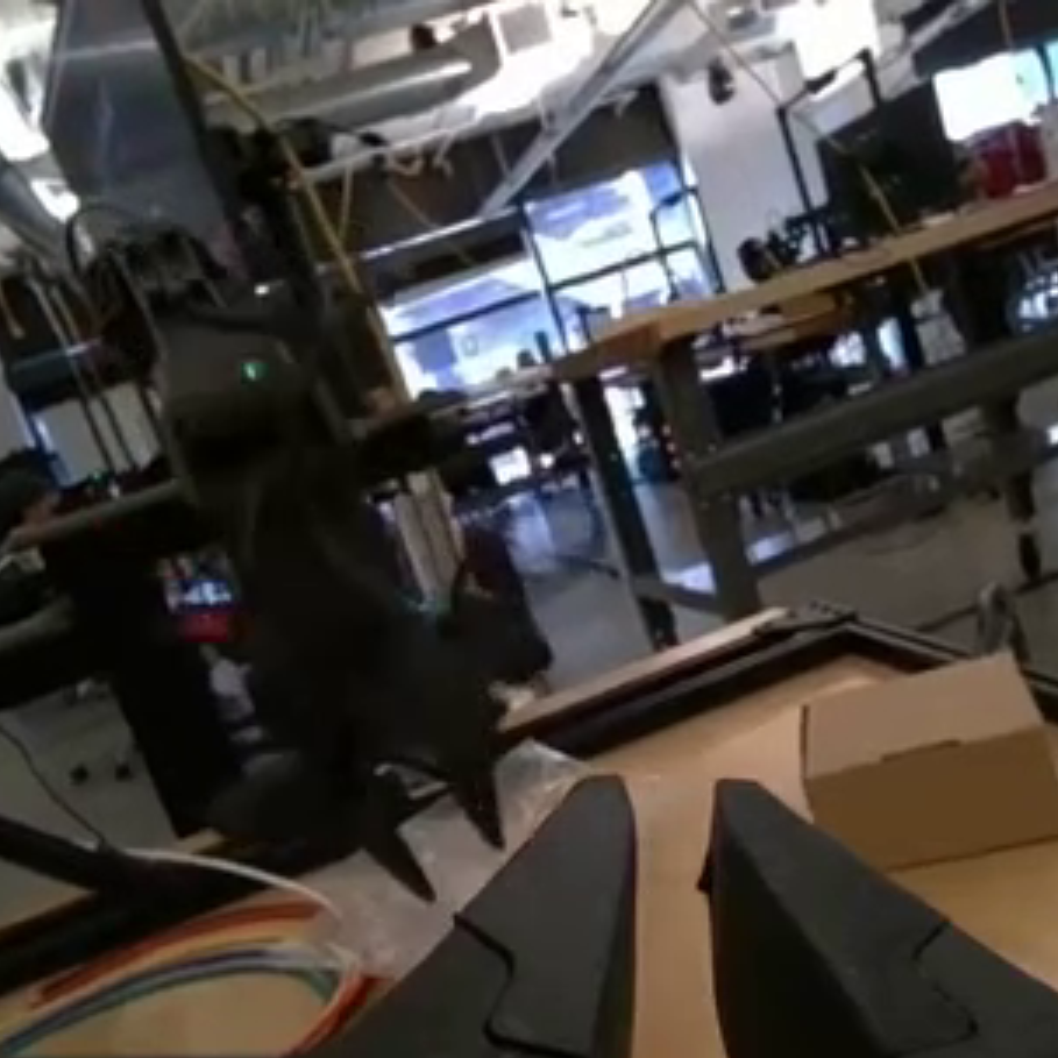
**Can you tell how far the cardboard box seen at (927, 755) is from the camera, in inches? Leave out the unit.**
19.3

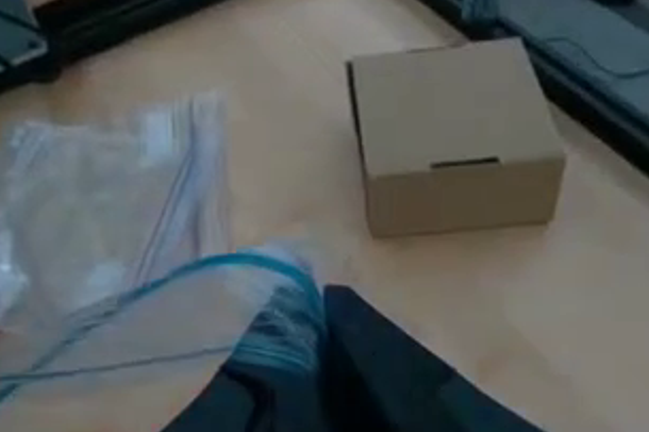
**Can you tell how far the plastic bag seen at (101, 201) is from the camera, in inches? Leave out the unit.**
18.0

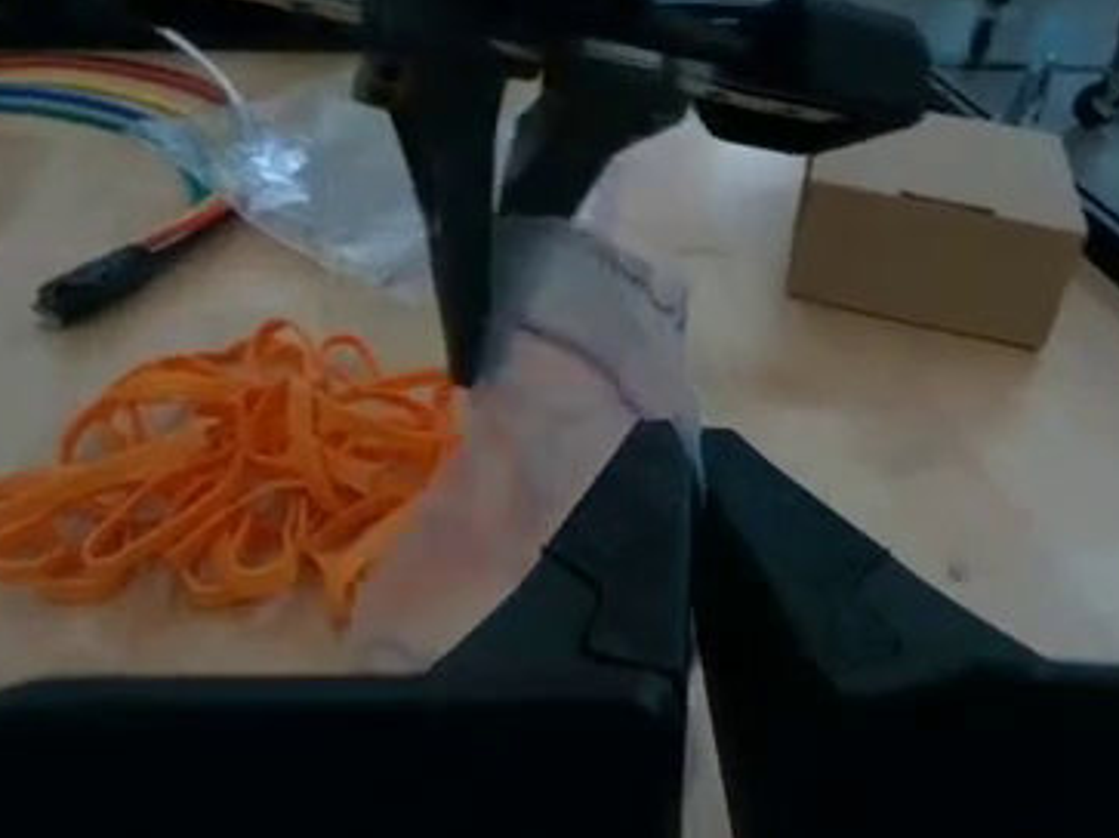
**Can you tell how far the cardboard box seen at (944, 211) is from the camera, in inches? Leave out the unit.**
14.7

